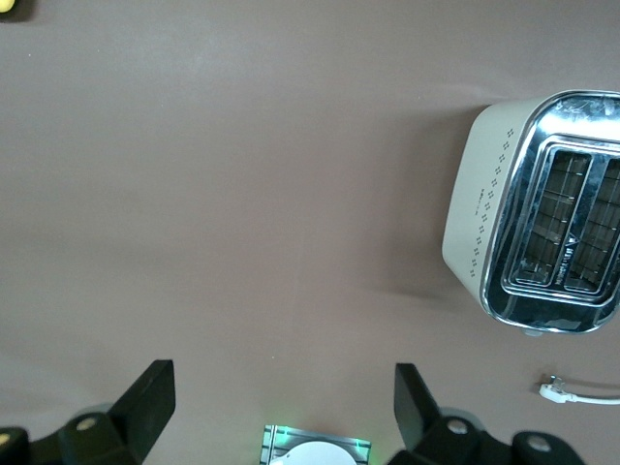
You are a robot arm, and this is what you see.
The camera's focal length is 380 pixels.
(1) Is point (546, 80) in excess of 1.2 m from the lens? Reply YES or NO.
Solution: NO
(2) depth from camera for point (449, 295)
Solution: 0.595 m
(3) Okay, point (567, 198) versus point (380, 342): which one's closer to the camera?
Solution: point (567, 198)
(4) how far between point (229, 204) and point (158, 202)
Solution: 0.112 m
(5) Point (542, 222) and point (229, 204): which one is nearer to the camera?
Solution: point (542, 222)
